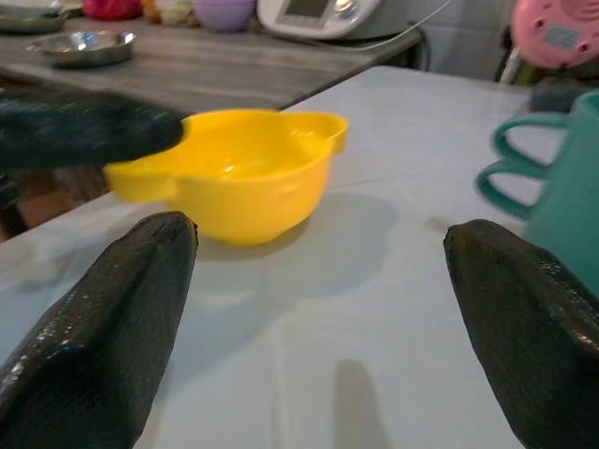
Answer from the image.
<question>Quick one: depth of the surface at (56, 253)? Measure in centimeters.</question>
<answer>22.0 centimeters.</answer>
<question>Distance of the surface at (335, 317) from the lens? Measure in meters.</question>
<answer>0.184 meters.</answer>
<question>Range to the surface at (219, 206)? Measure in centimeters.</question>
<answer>18.8 centimeters.</answer>
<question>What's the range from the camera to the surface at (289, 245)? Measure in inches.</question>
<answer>9.1 inches.</answer>
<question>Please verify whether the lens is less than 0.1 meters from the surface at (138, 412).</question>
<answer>Yes.</answer>
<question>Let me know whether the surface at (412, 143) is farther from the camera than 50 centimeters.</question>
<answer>No.</answer>
